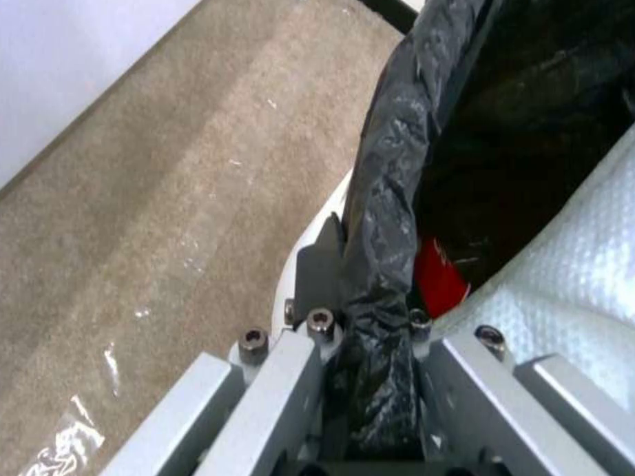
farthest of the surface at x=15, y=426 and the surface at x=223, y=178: surface at x=223, y=178
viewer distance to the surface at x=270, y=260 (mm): 507
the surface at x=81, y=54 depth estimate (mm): 448
